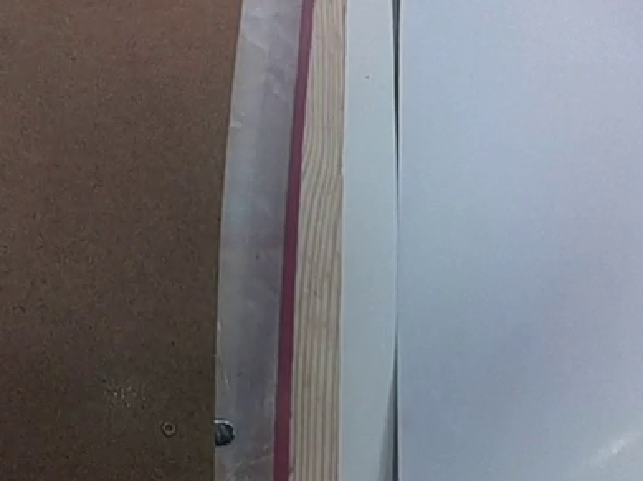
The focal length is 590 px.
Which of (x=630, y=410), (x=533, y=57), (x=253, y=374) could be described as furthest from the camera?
(x=533, y=57)

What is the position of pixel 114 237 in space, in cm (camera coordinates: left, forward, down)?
(6.6, 17.8, -0.2)

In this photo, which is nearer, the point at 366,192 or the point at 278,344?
the point at 278,344

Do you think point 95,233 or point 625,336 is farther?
point 625,336

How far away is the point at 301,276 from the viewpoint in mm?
182

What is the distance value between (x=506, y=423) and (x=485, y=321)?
38 millimetres

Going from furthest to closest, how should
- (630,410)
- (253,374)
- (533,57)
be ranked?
1. (533,57)
2. (630,410)
3. (253,374)

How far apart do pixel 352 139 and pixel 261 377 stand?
0.303 feet

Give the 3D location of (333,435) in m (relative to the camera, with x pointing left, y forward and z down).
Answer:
(-0.003, 0.162, 0.056)

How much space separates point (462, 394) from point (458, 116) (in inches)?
4.58

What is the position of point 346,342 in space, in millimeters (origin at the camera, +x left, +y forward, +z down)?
(-8, 188, 33)

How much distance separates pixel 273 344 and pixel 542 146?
0.150m

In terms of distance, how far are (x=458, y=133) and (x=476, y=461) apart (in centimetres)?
13.1

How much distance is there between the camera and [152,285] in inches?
6.92

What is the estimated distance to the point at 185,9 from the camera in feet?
0.737

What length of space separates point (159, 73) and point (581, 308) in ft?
0.614

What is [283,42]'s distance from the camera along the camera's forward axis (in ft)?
0.772

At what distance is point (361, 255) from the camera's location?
0.199 m

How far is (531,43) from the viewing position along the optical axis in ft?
0.909

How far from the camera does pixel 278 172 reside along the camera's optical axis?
209 mm

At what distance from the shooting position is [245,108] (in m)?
0.215

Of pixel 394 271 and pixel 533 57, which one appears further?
pixel 533 57

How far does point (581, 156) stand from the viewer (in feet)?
0.816
